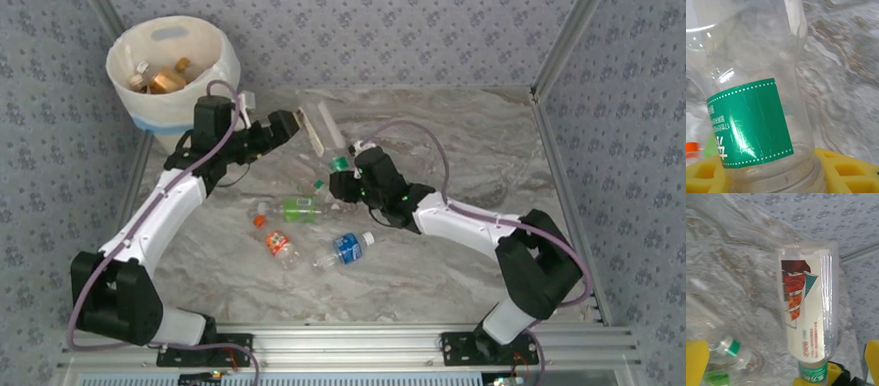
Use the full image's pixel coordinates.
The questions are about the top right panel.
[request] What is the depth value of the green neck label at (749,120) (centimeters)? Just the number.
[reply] 5.8
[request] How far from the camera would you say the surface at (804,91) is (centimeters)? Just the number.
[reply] 25.4
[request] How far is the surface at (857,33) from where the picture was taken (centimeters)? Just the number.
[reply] 25.9
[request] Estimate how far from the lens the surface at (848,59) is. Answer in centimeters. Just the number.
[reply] 24.7
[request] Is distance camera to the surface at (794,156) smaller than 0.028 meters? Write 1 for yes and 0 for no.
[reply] 0
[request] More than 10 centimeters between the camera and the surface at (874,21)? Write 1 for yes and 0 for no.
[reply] 1
